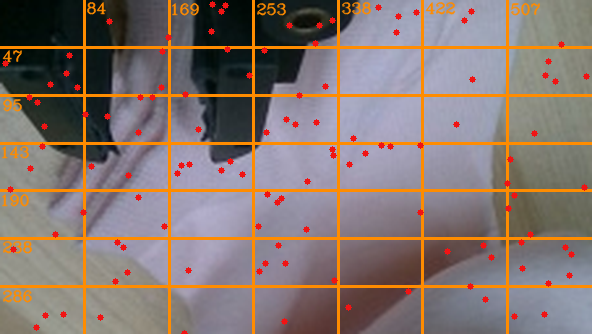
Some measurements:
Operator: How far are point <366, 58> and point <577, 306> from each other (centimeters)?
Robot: roughly 6.1cm
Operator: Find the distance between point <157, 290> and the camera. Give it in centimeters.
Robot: roughly 14.4cm
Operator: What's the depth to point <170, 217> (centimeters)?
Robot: roughly 10.9cm
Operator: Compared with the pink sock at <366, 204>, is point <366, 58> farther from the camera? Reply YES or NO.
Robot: NO
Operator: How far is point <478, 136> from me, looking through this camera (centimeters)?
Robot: roughly 13.5cm
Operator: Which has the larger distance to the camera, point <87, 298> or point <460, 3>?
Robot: point <87, 298>
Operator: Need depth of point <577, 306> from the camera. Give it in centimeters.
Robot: roughly 11.3cm
